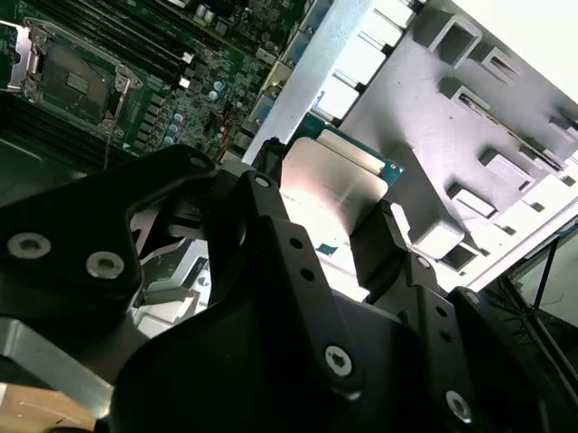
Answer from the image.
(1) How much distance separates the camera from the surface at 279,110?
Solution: 17.9 cm
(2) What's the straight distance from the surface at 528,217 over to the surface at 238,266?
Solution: 42.9 cm
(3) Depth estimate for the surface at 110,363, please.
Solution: 6.2 cm
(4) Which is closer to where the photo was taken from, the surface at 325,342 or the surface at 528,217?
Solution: the surface at 325,342
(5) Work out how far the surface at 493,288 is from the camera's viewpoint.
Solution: 141.3 cm
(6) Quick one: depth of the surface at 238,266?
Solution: 9.7 cm
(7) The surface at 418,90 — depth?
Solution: 32.8 cm
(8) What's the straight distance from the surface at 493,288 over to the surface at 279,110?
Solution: 152.3 cm
